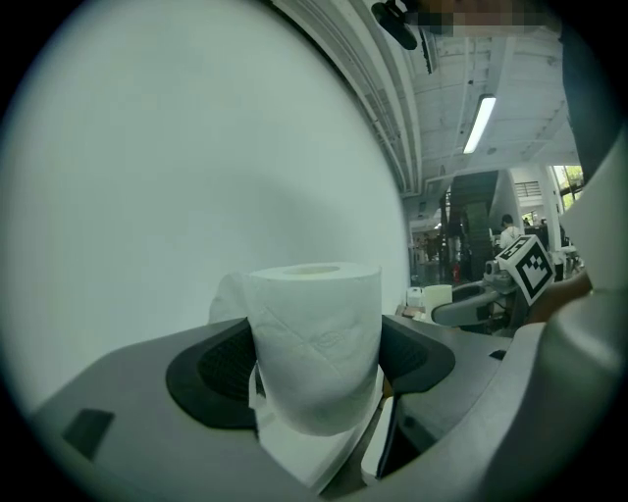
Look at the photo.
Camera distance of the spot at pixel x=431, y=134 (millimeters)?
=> around 1676mm
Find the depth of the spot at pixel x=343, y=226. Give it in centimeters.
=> around 55.9cm
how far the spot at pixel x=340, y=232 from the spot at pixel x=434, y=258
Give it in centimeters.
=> around 547.3cm
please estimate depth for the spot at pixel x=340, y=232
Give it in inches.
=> around 20.6in
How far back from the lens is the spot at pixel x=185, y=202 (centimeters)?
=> around 15.6cm
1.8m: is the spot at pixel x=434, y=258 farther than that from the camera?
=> yes
